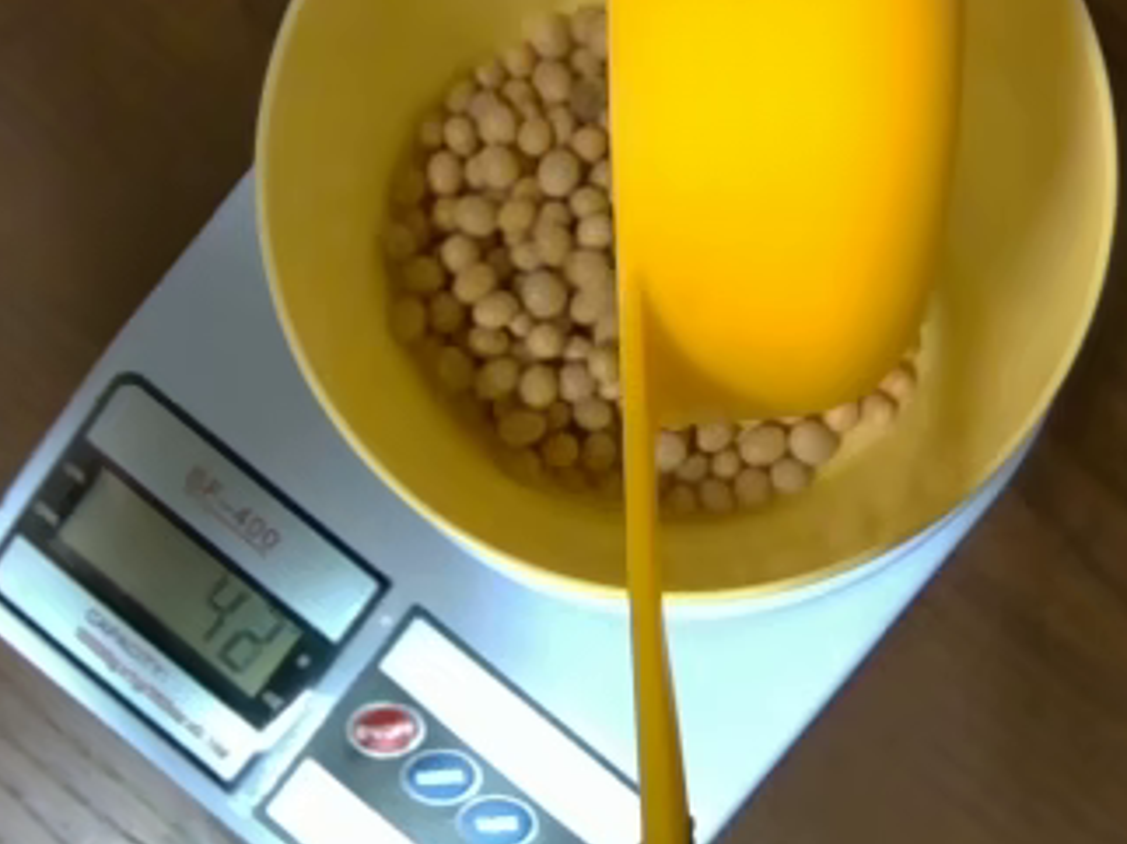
1. A hand reaching in from which edge of the photo is more likely to knock the display, left or right?
left
2. If the hand sits mid-frame, which side of it, right or left, has more room to spare because of the display?
right
3. Would the part of the white scale at x=376, y=695 survive a crop that discards the right half of the image?
yes
